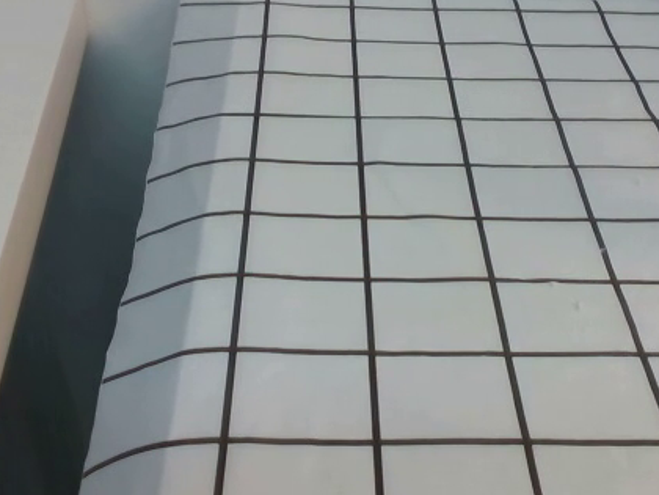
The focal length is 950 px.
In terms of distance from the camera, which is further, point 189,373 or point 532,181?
point 532,181

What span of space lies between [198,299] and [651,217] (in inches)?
8.63

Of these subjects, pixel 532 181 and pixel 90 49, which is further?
pixel 90 49

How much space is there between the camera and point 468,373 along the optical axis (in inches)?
14.73

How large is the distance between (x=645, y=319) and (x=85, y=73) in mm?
395

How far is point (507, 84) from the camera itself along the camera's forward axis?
0.540 metres

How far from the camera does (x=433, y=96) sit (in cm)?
52.5

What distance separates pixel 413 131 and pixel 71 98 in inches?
7.54

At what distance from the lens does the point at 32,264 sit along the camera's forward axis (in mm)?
428

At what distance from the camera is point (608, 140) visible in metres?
0.501

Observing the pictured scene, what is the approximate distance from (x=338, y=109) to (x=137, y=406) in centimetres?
21.3

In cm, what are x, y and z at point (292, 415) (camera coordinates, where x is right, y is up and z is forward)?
(-1.4, -6.2, 35.4)

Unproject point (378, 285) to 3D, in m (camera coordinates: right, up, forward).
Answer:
(0.021, -0.016, 0.408)

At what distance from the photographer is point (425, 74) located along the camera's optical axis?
0.541 m

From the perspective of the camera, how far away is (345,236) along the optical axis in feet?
1.414

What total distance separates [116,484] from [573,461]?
16.3cm

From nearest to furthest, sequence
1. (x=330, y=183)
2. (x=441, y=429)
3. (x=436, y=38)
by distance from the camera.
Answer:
(x=441, y=429) → (x=330, y=183) → (x=436, y=38)

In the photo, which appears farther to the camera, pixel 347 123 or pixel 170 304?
pixel 347 123

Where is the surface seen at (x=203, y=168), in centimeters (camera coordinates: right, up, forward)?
(-6.0, 3.8, 46.4)

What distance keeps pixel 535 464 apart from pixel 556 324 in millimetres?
73

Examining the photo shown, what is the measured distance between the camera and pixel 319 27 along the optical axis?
57.4 cm

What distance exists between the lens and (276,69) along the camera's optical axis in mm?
535

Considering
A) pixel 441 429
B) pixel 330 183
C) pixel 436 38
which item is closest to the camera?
pixel 441 429
